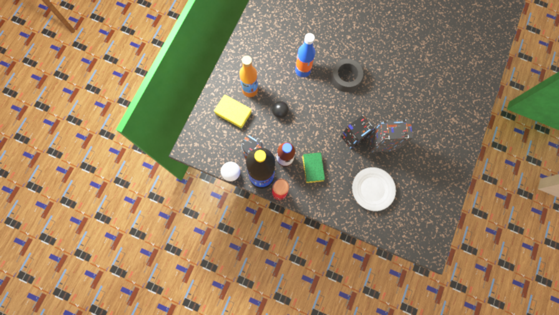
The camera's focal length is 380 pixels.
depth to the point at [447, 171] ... 1.4 m
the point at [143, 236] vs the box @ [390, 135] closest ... The box @ [390, 135]
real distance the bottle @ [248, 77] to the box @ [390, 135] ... 0.5 m
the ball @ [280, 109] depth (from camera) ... 1.3 m
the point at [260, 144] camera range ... 1.3 m
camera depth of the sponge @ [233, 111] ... 1.4 m
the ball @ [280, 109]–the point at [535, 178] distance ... 1.6 m
